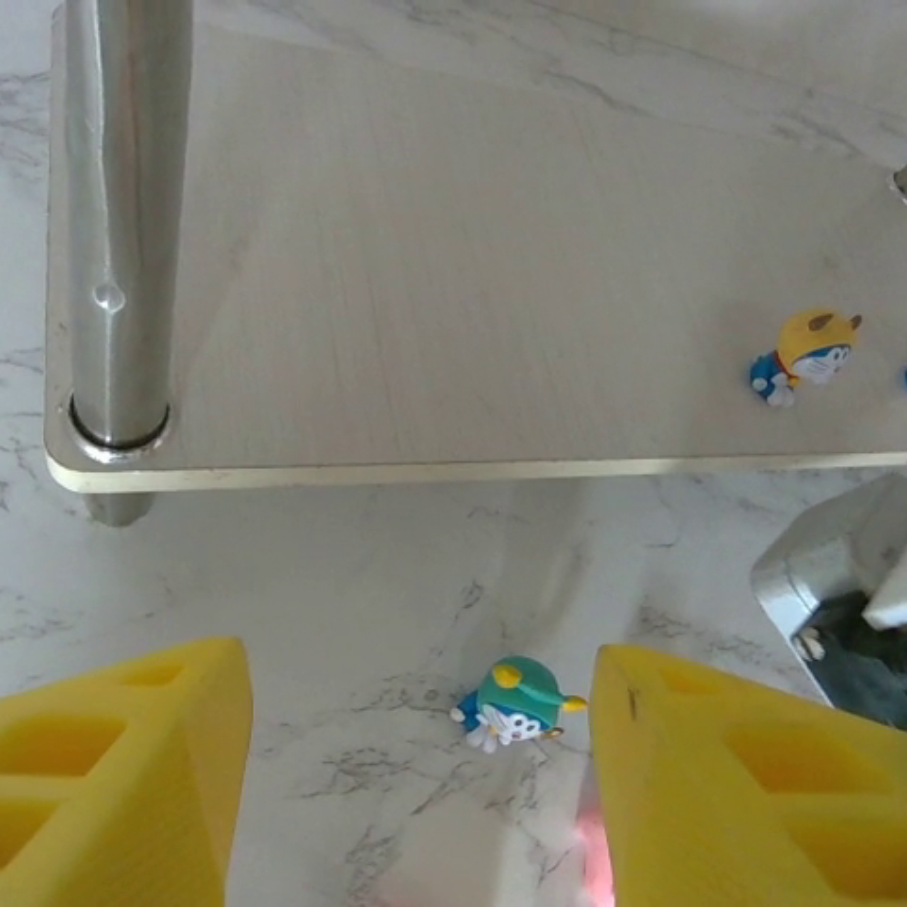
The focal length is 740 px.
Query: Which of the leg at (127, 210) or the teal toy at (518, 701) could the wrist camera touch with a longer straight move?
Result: The teal toy
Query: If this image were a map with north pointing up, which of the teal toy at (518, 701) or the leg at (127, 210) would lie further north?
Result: The leg
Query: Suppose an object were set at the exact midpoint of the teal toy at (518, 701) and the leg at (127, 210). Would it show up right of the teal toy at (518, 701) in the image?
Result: No
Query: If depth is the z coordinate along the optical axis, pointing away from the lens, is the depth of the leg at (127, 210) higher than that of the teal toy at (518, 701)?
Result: No
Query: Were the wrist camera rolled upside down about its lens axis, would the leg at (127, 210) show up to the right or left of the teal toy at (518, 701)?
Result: Right
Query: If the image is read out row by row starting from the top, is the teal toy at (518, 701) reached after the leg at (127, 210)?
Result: Yes
